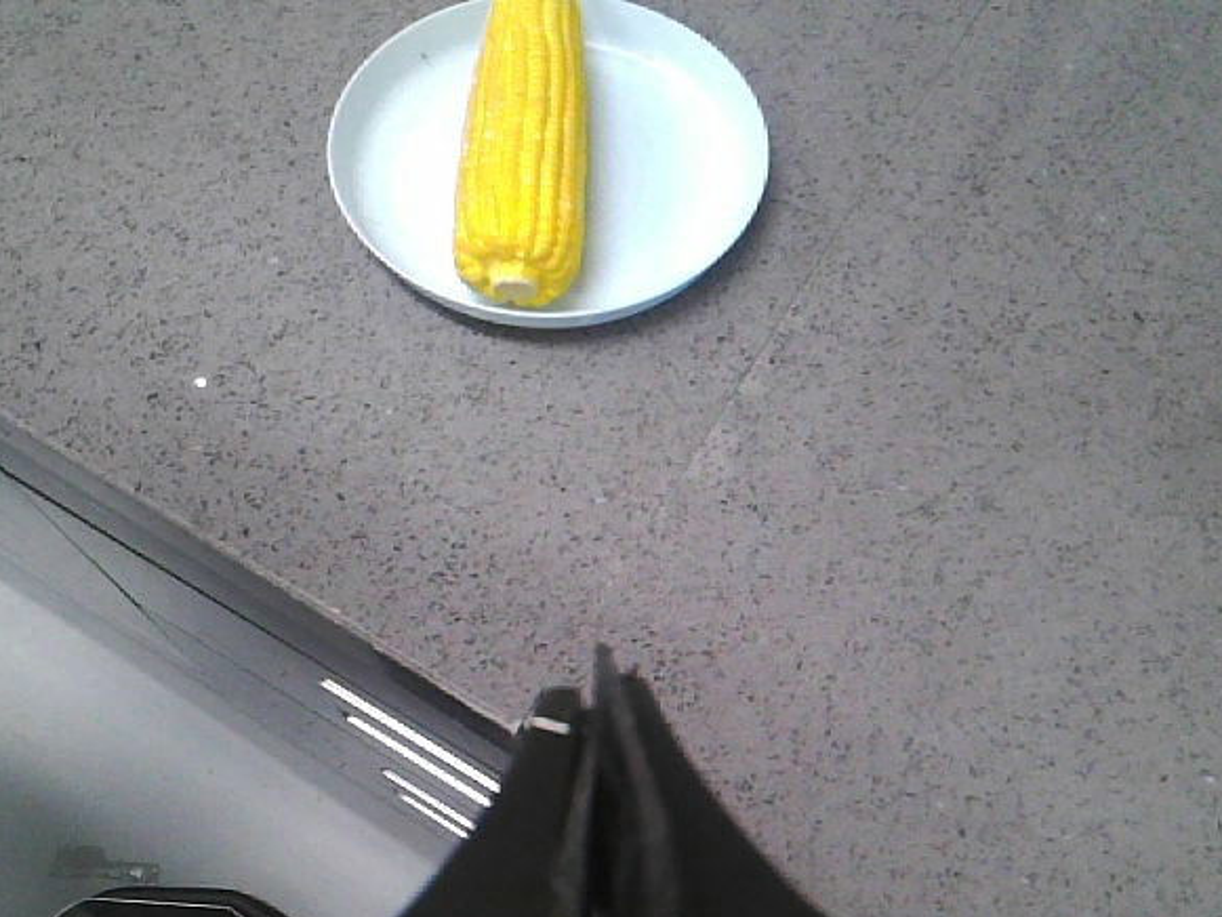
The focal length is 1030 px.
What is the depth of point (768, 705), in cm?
34.6
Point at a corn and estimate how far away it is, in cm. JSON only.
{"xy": [520, 144], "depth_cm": 39.5}
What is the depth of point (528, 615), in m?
0.358
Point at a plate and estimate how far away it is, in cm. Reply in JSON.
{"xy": [682, 148], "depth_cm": 45.8}
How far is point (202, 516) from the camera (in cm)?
37.2
